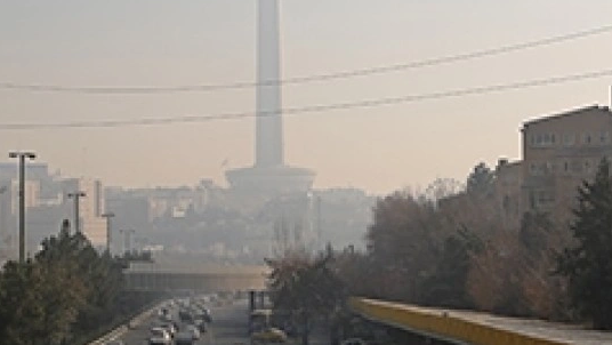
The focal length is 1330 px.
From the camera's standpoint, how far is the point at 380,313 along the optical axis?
256 ft

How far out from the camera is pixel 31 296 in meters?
61.1

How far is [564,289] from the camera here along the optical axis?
234 ft

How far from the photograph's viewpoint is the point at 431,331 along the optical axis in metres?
56.9

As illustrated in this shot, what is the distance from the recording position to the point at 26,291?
6080 centimetres

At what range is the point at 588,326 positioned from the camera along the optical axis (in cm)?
6431

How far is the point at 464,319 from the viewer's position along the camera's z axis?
173ft

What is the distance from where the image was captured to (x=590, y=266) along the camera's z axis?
61983 mm
